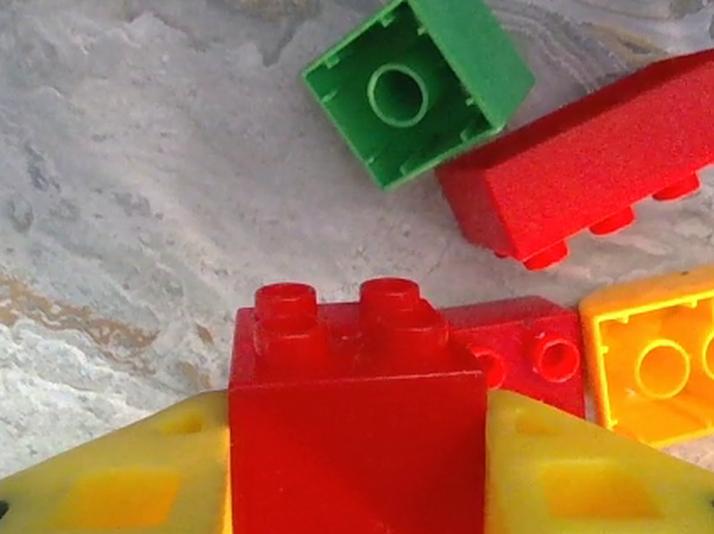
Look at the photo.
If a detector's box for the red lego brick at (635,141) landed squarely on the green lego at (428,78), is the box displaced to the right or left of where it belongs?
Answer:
left
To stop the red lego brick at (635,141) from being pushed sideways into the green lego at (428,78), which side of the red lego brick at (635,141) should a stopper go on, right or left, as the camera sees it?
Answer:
left
